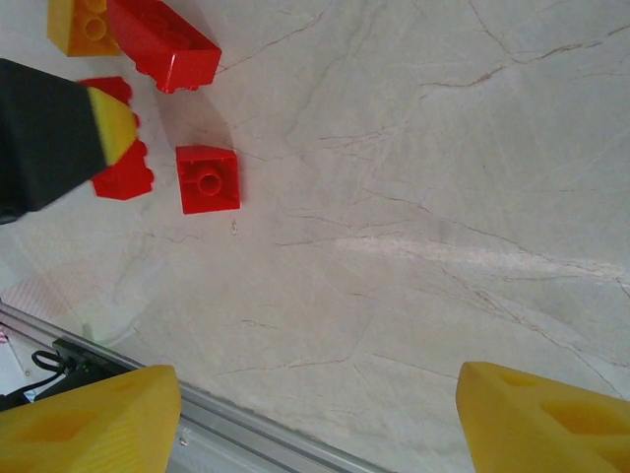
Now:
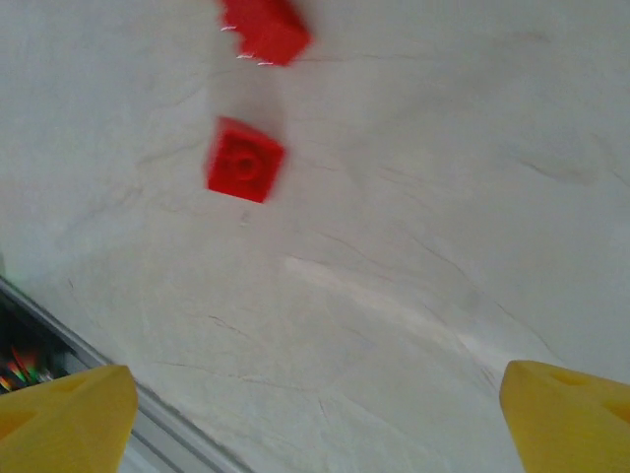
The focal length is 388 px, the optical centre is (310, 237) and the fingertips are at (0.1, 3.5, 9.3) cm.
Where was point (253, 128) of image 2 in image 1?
[203, 147]
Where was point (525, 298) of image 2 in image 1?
[485, 210]
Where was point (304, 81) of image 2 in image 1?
[228, 89]
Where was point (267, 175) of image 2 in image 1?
[231, 183]
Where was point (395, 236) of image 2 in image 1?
[353, 195]
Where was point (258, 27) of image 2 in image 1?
[163, 64]
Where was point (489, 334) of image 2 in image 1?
[469, 256]
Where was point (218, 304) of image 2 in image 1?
[244, 308]
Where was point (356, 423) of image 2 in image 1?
[391, 375]
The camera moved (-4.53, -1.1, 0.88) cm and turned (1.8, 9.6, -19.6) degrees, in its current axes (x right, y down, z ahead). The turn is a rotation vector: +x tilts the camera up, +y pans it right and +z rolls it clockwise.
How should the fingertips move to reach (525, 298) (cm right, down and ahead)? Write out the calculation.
In image 1: (485, 210)
Lens distortion: small
With the camera's turn undone = (485, 210) rotated by (-1.8, -9.6, 19.6) degrees = (410, 269)
Parallax in x = 410 - 525 = -115 px
Pixels from centre = 410 - 310 = 100 px
Depth = (focal length * move right - pixels from centre * move ahead) / parallax = (388 * (-4.53) - 100 * 0.88) / (-115) = (-1757.64 - 88) / (-115) = -1845.64 / (-115) = 16.0 cm
Right of the camera = (x - centre x) * depth / focal length = (525 - 310) * 16.0 / 388 = 8.9 cm
Down from the camera = (y - centre y) * depth / focal length = (298 - 237) * 16.0 / 388 = 2.5 cm
From the fingertips = (right, down, depth) - fingertips = (8.9, 2.5, 16.0) - (0.1, 3.5, 9.3) = (8.8, -1.0, 6.7) cm
If I closed now, would that point be between the fingertips? no
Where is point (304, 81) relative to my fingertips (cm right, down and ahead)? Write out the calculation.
In image 1: (228, 89)
Lens distortion: small
With the camera's turn undone = (228, 89) rotated by (-1.8, -9.6, 19.6) degrees = (215, 67)
Parallax in x = 215 - 304 = -89 px
Pixels from centre = 215 - 310 = -95 px
Depth = (focal length * move right - pixels from centre * move ahead) / parallax = (388 * (-4.53) - (-95) * 0.88) / (-89) = (-1757.64 - (-83.6)) / (-89) = -1674.04 / (-89) = 18.8 cm
Right of the camera = (x - centre x) * depth / focal length = (304 - 310) * 18.8 / 388 = -0.3 cm
Down from the camera = (y - centre y) * depth / focal length = (81 - 237) * 18.8 / 388 = -7.6 cm
From the fingertips = (right, down, depth) - fingertips = (-0.3, -7.6, 18.8) - (0.1, 3.5, 9.3) = (-0.4, -11.1, 9.5) cm
If I closed now, would that point be between the fingertips? no
